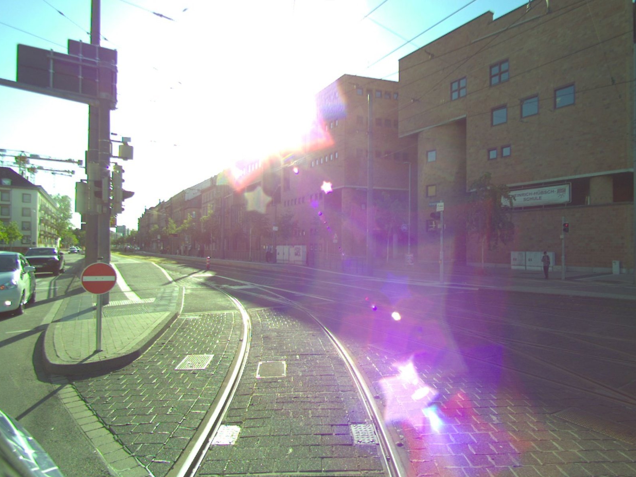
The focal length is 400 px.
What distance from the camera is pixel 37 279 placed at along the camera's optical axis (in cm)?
1207

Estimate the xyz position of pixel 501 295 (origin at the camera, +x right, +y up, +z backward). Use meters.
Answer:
(5.79, -1.74, -12.32)

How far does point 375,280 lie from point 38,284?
1253 centimetres

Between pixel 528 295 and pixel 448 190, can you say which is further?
pixel 448 190

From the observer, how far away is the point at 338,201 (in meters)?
50.6

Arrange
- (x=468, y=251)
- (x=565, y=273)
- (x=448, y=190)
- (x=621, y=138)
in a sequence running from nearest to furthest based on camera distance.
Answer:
1. (x=565, y=273)
2. (x=621, y=138)
3. (x=468, y=251)
4. (x=448, y=190)

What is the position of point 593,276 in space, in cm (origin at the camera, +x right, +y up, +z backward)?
(1635, -217, -2290)

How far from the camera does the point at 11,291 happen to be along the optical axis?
9545 millimetres

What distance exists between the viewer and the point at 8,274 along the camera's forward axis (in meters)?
9.75

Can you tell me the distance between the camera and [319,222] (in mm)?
42991

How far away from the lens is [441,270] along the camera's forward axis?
31.1 meters

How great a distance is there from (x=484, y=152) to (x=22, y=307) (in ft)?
107

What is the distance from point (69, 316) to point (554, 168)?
30571 mm

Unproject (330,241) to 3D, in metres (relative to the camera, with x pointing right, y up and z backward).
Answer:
(1.63, -0.43, -49.81)

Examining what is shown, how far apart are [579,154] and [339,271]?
61.8ft

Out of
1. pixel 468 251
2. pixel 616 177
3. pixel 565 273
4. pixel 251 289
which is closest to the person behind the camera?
pixel 251 289

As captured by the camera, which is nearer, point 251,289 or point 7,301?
point 7,301

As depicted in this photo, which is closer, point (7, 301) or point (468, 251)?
point (7, 301)

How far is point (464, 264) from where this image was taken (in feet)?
114

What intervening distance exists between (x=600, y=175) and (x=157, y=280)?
91.8ft

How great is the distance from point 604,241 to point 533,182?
21.0 feet

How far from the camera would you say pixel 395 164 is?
47.4 m

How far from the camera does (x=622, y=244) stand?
24.6 m
